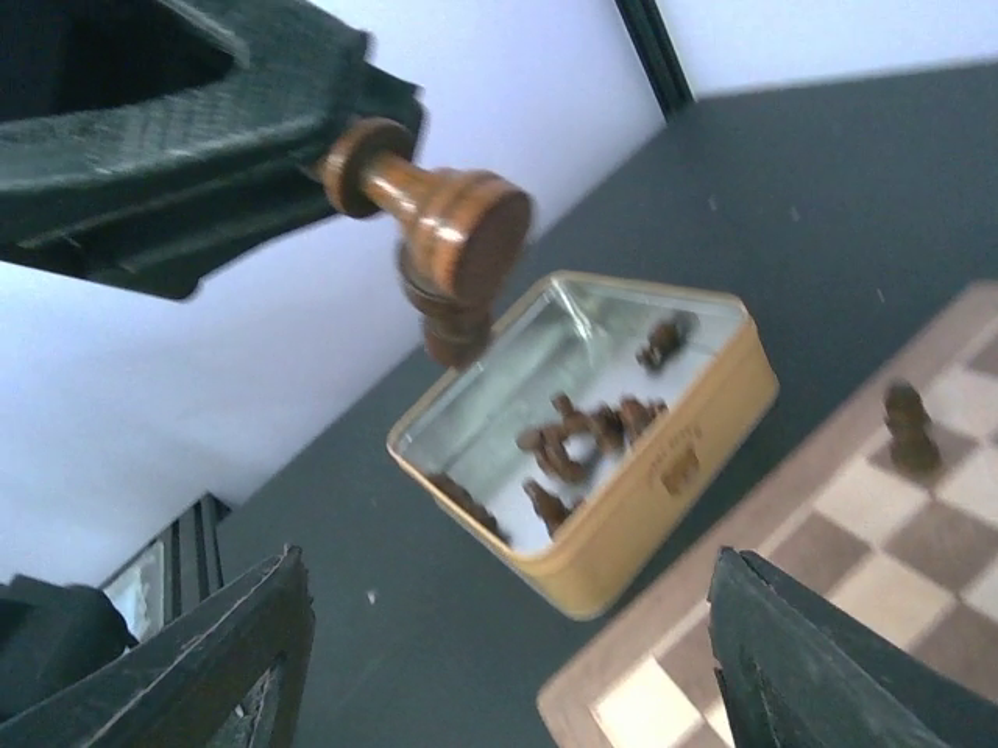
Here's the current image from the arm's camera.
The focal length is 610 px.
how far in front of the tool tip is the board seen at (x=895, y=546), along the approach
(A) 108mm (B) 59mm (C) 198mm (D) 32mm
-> (A)
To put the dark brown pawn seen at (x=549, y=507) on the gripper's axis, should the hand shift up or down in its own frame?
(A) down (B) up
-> (A)
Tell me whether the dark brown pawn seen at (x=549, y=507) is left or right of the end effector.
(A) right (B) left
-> (A)
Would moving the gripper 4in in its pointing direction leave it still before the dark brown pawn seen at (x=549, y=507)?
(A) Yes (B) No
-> (A)
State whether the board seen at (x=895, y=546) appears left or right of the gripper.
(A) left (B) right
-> (B)
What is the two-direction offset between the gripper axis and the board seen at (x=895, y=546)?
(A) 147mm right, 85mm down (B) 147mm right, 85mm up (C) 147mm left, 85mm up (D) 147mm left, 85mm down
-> (A)
